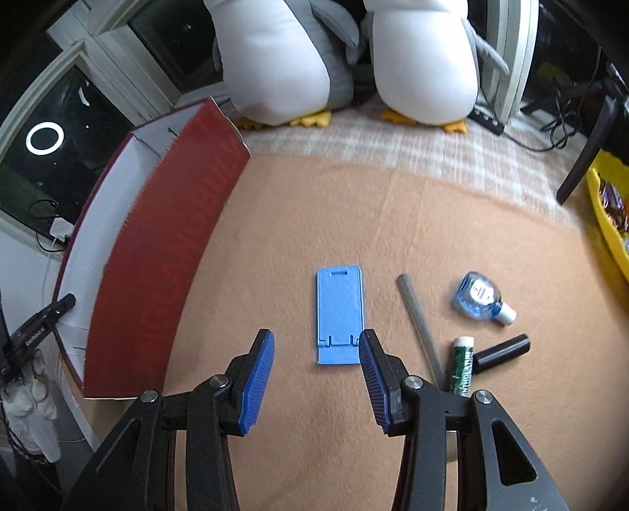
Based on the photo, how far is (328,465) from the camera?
14.7cm

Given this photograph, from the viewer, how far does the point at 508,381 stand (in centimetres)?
13.2

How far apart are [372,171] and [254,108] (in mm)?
176

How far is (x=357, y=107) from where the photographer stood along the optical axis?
0.270m

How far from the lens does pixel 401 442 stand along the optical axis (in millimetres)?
141

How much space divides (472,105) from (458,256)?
0.184 metres

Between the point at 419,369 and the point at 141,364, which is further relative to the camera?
the point at 141,364

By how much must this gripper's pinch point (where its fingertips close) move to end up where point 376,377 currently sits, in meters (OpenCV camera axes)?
(0.021, 0.003, -0.046)

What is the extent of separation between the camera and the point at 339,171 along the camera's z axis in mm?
234

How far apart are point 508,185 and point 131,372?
428mm

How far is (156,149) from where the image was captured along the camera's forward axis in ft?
0.939

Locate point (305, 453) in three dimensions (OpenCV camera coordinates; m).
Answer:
(-0.009, 0.145, 0.154)

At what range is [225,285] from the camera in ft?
0.727

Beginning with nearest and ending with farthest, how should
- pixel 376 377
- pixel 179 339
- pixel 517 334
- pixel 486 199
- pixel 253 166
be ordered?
pixel 376 377 < pixel 517 334 < pixel 486 199 < pixel 179 339 < pixel 253 166

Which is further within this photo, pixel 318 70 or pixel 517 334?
pixel 318 70

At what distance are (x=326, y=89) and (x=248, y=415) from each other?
0.308 m

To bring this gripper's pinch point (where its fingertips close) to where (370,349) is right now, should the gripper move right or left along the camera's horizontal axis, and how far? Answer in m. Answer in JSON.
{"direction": "right", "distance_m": 0.022}

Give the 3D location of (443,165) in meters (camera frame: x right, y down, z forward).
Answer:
(0.132, -0.111, 0.209)

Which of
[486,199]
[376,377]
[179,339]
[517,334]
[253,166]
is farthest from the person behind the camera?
[253,166]

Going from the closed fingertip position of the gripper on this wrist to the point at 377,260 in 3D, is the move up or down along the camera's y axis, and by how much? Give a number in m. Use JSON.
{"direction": "up", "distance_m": 0.046}

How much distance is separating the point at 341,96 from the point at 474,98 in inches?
6.33

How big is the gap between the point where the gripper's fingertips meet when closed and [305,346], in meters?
0.061

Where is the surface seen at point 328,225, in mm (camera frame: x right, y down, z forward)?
(11, -41, 215)

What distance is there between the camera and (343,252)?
8.00 inches

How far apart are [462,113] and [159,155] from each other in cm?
43.2

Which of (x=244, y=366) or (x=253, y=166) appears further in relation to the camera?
(x=253, y=166)

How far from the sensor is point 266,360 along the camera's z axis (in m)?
0.100
